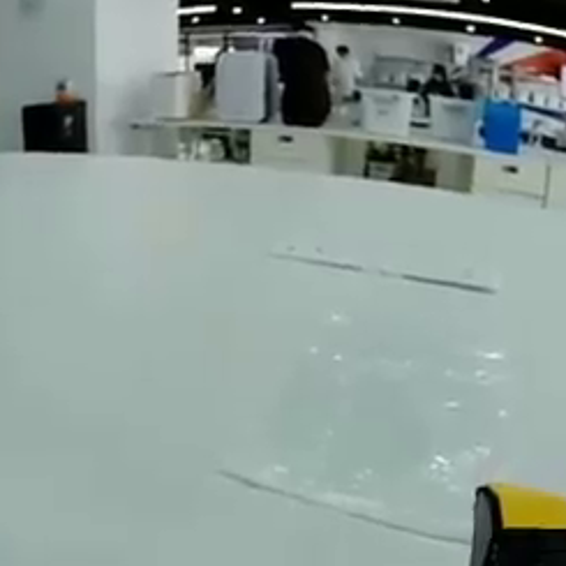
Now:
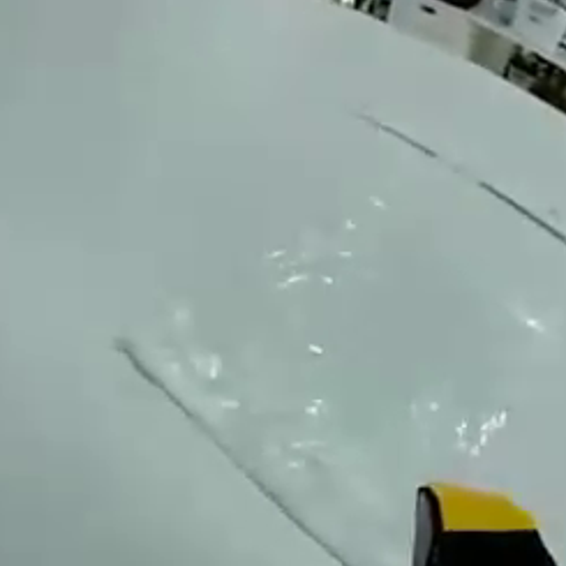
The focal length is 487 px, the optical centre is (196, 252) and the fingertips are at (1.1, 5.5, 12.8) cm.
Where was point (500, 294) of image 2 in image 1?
[459, 350]
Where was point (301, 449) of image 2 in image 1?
[378, 493]
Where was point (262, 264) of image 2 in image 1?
[280, 388]
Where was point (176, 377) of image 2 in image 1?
[273, 479]
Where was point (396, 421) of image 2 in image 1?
[428, 457]
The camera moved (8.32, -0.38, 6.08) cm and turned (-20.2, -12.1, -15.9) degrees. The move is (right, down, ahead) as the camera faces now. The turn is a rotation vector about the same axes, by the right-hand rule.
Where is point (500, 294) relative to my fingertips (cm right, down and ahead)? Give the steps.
Same point in image 1: (459, 350)
Lens distortion: too large to triangulate
Estimated depth ~ 28.8 cm
Right of the camera ~ 20.9 cm
Down from the camera ~ 2.9 cm
Offset = (right, down, depth) - fingertips = (20.9, 2.9, 28.8) - (1.1, 5.5, 12.8) = (19.8, -2.6, 16.0) cm
Between the fingers? no
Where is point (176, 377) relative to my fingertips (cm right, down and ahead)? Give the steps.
Same point in image 1: (273, 479)
Lens distortion: large, but it has little effect on this depth
Without the rotation = (273, 479) rotated by (20.2, 12.1, 15.9) degrees = (330, 325)
Shift in x = 330 - 176 = 154 px
Pixels from centre = 330 - 196 = 134 px
Depth = (focal length * move right - pixels from centre * move ahead) / shift = (487 * 8.32 - 134 * 6.08) / 154 = (4051.84 - 814.72) / 154 = 3237.12 / 154 = 21.0 cm
Right of the camera ~ -0.9 cm
Down from the camera ~ 5.6 cm
Offset = (right, down, depth) - fingertips = (-0.9, 5.6, 21.0) - (1.1, 5.5, 12.8) = (-2.0, 0.1, 8.2) cm
Between the fingers? no
